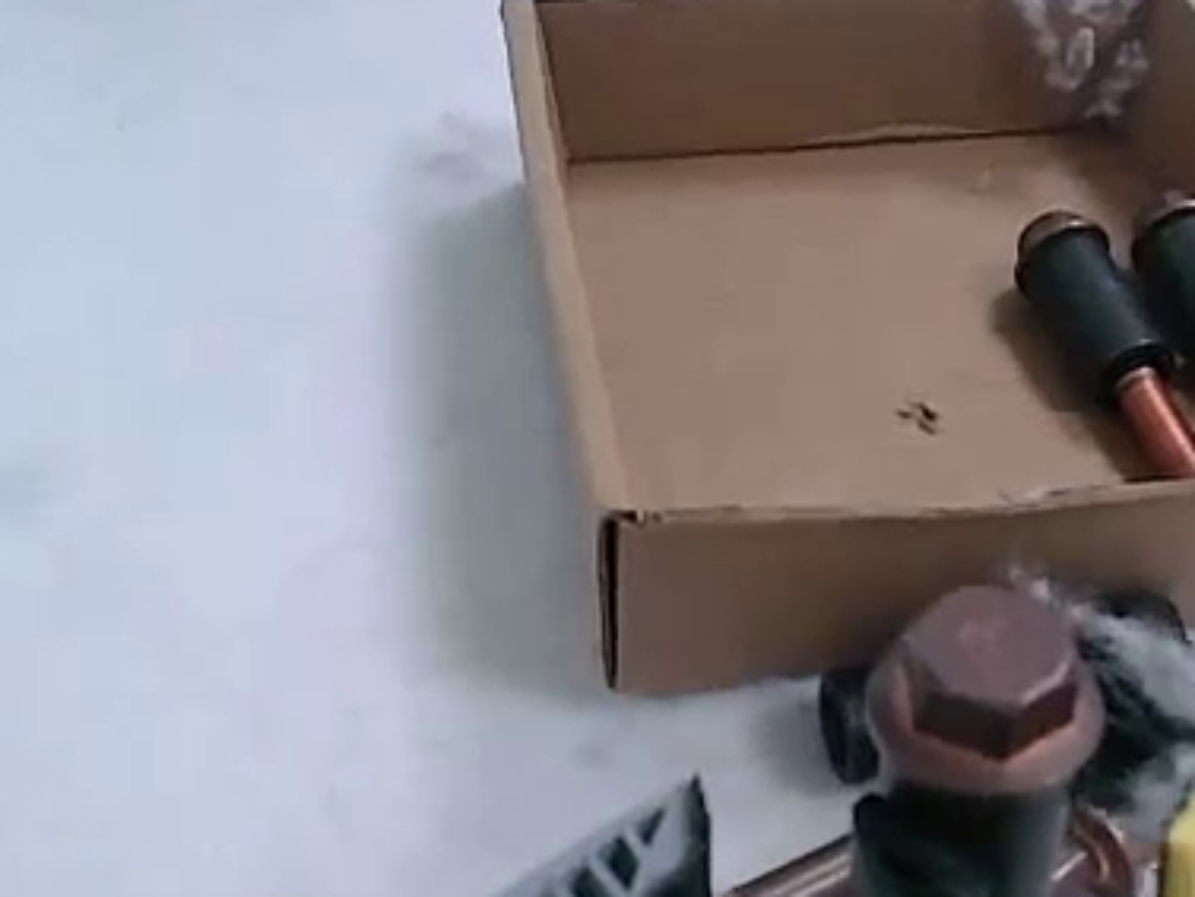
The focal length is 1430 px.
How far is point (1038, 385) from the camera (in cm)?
30.4
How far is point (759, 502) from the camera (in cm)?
27.1
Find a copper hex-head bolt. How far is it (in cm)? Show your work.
Location: (1082, 293)
Edges: (1072, 376), (1154, 329)
Apparent size = sqrt((1154 - 1072)**2 + (376 - 329)**2) = 95 px
True size ~ 1.9 cm
Distance from the camera = focal length * true size / apparent size = 1430 * 1.9 / 95 = 28.6 cm
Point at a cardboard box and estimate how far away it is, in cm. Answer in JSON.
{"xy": [784, 182], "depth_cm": 34.0}
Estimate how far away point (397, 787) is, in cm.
22.1
